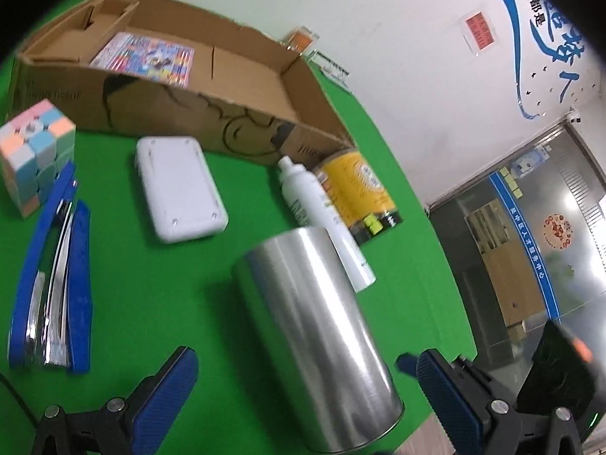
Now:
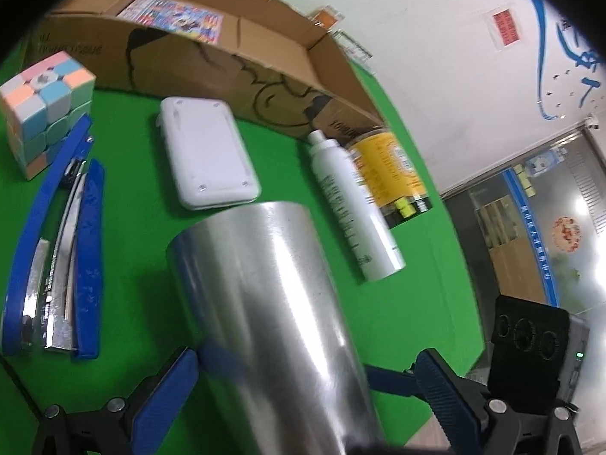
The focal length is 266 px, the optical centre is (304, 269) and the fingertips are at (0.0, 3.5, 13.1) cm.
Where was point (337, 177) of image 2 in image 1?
[304, 201]
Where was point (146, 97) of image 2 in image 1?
[124, 136]
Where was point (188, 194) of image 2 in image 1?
[162, 228]
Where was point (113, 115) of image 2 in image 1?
[94, 157]
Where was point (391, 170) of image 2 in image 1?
[358, 189]
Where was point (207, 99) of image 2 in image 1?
[178, 136]
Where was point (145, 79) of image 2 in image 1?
[122, 121]
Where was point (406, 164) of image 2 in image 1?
[373, 181]
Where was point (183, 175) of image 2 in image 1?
[157, 210]
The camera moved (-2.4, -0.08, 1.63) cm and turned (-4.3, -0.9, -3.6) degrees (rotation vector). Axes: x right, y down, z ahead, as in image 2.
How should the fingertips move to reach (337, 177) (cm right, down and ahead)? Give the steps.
Same point in image 1: (304, 201)
Lens distortion: small
Without the rotation = (304, 201) rotated by (4.3, 0.9, 3.6) degrees = (313, 180)
Shift in x = 313 - 337 = -24 px
Pixels from centre = 313 - 304 = 9 px
Depth = (focal length * move right - pixels from centre * move ahead) / shift = (266 * (-2.4) - 9 * 1.63) / (-24) = (-638.4 - 14.67) / (-24) = -653.07 / (-24) = 27.2 cm
Right of the camera ≈ 3.5 cm
Down from the camera ≈ -9.9 cm
From the fingertips = (right, down, depth) - fingertips = (3.5, -9.9, 27.2) - (0.0, 3.5, 13.1) = (3.5, -13.4, 14.1) cm
Between the fingers? no
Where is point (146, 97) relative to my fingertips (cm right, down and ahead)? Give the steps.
Same point in image 1: (124, 136)
Lens distortion: too large to triangulate
Depth ≈ 17.4 cm
Right of the camera ≈ -14.5 cm
Down from the camera ≈ -15.9 cm
From the fingertips = (right, down, depth) - fingertips = (-14.5, -15.9, 17.4) - (0.0, 3.5, 13.1) = (-14.5, -19.4, 4.3) cm
Between the fingers? no
